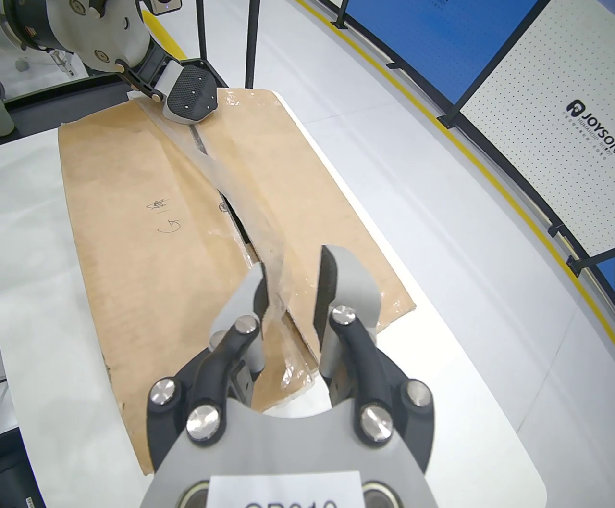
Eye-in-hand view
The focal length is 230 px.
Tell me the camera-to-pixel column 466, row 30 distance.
1416 mm
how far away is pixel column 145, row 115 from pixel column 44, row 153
317 mm
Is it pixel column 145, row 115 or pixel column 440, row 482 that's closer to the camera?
pixel column 145, row 115
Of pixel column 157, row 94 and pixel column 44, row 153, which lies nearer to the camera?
pixel column 157, row 94
